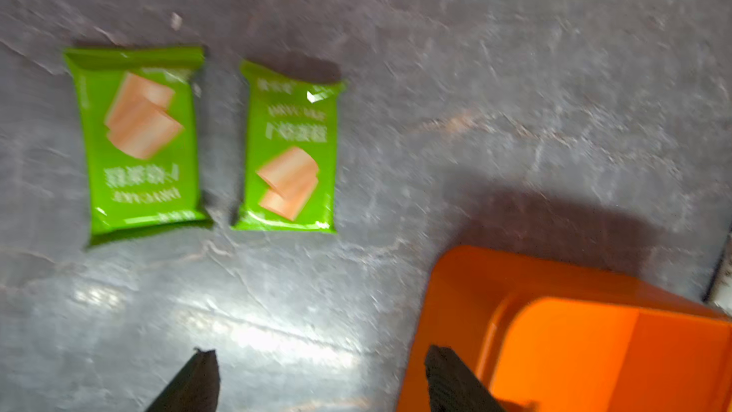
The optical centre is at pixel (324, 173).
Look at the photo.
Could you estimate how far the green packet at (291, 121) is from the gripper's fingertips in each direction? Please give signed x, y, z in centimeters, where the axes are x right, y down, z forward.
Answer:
(-1.5, -7.4, 6.3)
